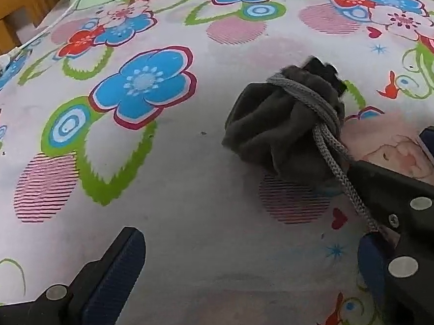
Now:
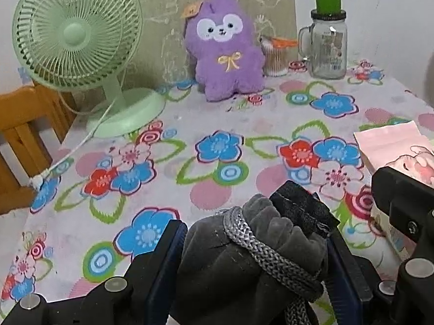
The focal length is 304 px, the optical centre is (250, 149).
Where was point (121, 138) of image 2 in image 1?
[111, 2]
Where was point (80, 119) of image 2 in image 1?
[63, 1]
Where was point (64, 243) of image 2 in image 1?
[22, 115]
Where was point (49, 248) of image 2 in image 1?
[2, 127]
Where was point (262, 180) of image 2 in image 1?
[306, 16]
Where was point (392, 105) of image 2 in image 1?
out of view
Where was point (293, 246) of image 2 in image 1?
moved
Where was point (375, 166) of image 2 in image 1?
moved
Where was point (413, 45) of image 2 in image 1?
out of view
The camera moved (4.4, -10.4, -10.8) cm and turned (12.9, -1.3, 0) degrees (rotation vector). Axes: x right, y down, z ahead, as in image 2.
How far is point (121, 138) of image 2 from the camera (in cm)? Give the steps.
Match in image 1: (111, 2)
Lens distortion: too large to triangulate
Depth ≈ 51.8 cm
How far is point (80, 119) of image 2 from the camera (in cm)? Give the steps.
Match in image 1: (63, 1)
Lens distortion: too large to triangulate
Depth ≈ 60.4 cm
